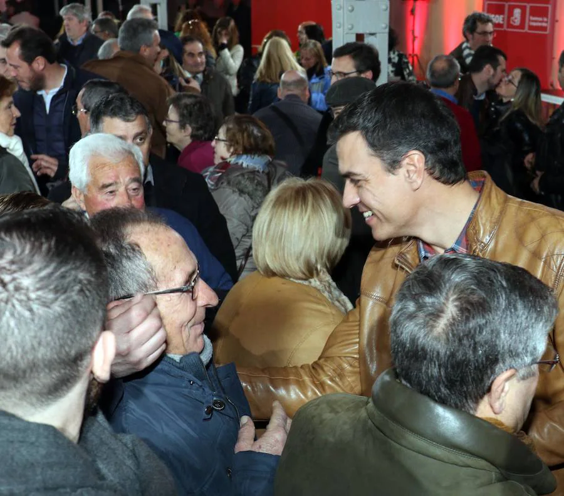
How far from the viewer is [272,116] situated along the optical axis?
6.30 m

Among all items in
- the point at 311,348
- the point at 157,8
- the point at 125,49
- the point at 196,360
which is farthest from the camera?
the point at 157,8

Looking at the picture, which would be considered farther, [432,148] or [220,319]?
[220,319]

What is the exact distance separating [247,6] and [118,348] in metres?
13.5

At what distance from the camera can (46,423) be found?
121 centimetres

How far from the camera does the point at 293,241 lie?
3045mm

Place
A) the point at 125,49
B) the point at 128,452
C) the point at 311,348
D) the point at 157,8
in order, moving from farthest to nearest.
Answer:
1. the point at 157,8
2. the point at 125,49
3. the point at 311,348
4. the point at 128,452

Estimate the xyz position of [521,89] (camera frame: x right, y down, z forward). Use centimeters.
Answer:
(212, -140, 663)

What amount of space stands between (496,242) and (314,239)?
934mm

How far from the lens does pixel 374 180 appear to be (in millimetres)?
2365

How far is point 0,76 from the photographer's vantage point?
461cm

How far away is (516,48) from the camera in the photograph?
9430mm

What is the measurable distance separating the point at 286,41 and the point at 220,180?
4.48 m

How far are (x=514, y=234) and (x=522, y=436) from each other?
2.47ft

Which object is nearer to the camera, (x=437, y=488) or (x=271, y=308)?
(x=437, y=488)

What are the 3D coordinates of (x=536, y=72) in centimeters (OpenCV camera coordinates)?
(309, -213, 905)

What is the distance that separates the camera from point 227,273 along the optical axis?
3.67 metres

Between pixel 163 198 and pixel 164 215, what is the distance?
679 mm

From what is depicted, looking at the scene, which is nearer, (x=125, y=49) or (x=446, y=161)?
(x=446, y=161)

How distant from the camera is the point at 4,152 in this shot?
162 inches

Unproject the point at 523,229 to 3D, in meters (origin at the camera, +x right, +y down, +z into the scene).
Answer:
(0.73, -0.05, 2.26)

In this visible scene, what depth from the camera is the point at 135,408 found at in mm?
1920

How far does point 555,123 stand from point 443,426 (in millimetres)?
4781
